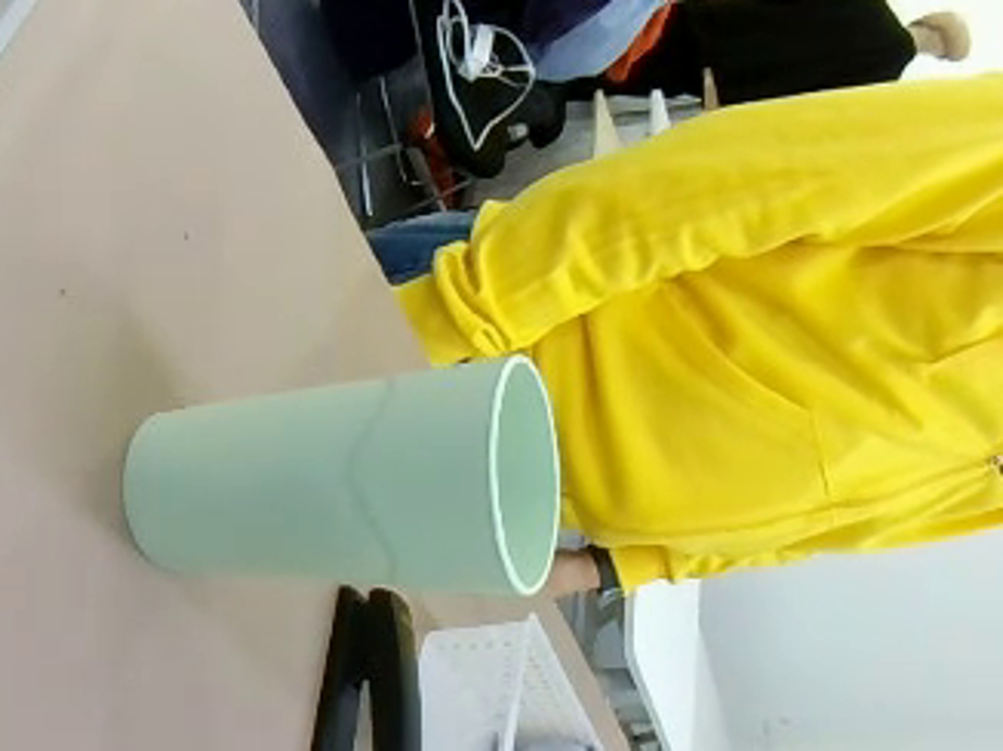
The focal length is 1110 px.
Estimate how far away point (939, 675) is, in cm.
324.5
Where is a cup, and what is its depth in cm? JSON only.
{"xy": [410, 478], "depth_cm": 37.9}
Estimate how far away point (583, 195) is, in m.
0.802
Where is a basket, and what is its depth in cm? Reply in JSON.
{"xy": [499, 694], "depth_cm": 67.9}
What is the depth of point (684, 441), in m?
0.890
